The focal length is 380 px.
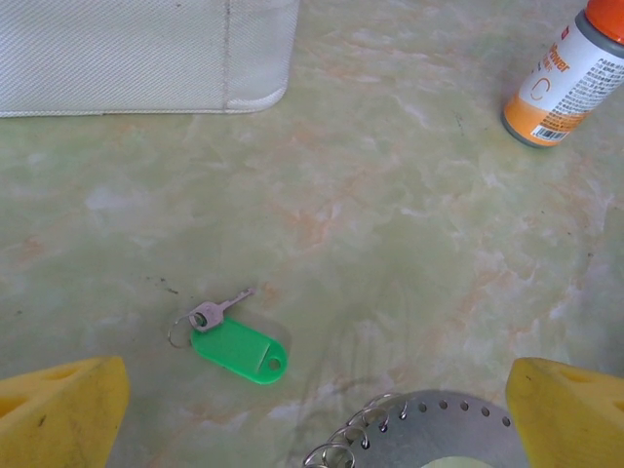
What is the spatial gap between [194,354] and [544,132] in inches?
11.65

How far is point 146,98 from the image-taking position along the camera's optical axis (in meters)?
0.235

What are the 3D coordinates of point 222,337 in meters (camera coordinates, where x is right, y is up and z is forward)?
(-0.043, -0.051, 0.186)

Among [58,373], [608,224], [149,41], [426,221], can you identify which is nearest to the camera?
[58,373]

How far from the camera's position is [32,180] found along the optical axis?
0.689 ft

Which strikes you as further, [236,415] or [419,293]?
[419,293]

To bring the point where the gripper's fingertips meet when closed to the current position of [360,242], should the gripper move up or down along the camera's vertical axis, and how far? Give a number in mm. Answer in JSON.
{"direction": "up", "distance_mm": 25}

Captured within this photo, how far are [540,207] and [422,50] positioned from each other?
7.08 inches

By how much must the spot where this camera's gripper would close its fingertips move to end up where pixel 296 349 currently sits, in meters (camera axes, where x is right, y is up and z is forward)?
(-0.009, -0.028, 0.097)

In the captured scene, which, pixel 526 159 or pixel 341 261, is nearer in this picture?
pixel 341 261

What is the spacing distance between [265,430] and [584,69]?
0.969 feet

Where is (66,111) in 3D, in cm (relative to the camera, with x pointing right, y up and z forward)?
(-14.8, 7.4, 22.9)

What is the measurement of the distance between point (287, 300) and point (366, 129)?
0.484 feet

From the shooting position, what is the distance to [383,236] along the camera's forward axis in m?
0.238

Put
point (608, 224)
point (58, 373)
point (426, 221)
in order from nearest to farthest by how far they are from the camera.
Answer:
1. point (58, 373)
2. point (426, 221)
3. point (608, 224)

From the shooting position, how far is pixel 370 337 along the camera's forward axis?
203 millimetres

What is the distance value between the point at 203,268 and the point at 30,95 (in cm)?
14.1

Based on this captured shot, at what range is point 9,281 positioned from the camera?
18.2 cm

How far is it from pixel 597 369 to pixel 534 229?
0.094 metres

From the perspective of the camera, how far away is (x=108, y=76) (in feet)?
0.709

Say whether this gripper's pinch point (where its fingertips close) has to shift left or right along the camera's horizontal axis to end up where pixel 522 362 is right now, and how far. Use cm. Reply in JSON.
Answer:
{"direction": "right", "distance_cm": 4.8}

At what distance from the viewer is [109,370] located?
88 millimetres

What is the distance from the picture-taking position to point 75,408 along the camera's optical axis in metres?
0.076

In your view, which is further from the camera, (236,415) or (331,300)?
(331,300)

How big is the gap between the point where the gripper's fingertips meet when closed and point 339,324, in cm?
11.1

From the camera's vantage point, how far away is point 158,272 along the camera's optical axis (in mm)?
198

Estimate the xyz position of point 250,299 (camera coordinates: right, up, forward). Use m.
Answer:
(-0.032, -0.035, 0.201)
